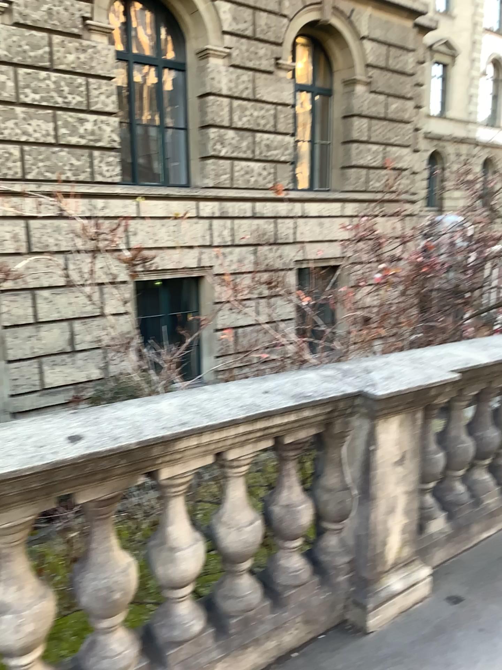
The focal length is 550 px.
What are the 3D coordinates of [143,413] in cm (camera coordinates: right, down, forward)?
(-32, 26, 165)

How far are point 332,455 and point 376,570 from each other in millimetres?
518

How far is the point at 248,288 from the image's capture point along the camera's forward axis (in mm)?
3273

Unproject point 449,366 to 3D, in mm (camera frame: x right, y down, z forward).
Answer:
(851, 165, 2355)

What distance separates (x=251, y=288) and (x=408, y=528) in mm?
1559

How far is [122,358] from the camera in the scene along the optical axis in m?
2.51

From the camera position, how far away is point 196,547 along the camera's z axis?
1.88 m

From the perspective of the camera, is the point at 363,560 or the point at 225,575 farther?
the point at 363,560

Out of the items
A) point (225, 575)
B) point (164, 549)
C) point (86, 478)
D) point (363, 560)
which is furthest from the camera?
point (363, 560)

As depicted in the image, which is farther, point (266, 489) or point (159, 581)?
point (266, 489)

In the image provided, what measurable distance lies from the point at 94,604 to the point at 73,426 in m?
0.58

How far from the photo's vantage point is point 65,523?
2195 millimetres

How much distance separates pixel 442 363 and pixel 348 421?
517 mm

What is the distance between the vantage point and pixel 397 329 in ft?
9.36

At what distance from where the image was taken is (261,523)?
212 cm

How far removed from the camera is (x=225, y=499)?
6.51 ft

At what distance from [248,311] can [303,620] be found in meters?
1.68

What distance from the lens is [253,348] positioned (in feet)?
9.53

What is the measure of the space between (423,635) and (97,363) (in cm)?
187

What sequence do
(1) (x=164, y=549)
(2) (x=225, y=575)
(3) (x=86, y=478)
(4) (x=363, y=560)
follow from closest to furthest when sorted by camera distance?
(3) (x=86, y=478) < (1) (x=164, y=549) < (2) (x=225, y=575) < (4) (x=363, y=560)

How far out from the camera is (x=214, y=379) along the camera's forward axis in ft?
7.88

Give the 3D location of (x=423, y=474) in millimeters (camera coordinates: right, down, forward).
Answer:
(871, 732, 2773)
